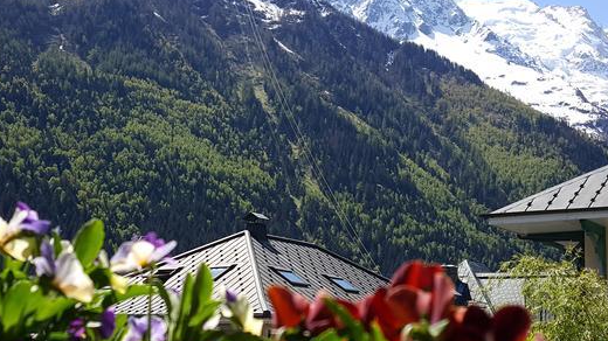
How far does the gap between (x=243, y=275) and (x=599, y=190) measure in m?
10.7

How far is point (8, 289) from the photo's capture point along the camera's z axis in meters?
1.47

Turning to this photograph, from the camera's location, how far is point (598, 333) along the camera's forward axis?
795 centimetres

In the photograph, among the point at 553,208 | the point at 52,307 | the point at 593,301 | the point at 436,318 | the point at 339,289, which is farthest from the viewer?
the point at 339,289

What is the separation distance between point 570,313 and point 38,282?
7.33 meters

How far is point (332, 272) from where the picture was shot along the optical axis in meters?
26.7

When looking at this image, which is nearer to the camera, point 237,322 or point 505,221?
point 237,322

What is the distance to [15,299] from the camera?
1.36 metres

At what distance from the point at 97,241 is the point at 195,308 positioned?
9.2 inches

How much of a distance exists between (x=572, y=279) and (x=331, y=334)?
779cm

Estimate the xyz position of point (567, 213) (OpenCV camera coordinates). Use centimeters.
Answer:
(347, 57, 1267)

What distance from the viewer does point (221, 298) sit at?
1.59m

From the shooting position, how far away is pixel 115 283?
5.08ft

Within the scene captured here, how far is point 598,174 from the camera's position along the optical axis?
532 inches

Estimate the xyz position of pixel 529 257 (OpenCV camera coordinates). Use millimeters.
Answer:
(2184, 850, 9314)

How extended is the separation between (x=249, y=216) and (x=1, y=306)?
25.2 meters

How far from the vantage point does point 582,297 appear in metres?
8.39

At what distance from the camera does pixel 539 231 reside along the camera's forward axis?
1413cm

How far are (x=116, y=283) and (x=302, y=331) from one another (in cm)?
37

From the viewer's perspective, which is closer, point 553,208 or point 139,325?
point 139,325

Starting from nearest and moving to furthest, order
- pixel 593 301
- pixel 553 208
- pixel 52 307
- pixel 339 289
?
pixel 52 307 → pixel 593 301 → pixel 553 208 → pixel 339 289

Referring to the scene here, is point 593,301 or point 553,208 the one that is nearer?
point 593,301

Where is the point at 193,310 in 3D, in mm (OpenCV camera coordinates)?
(-174, 221, 1486)
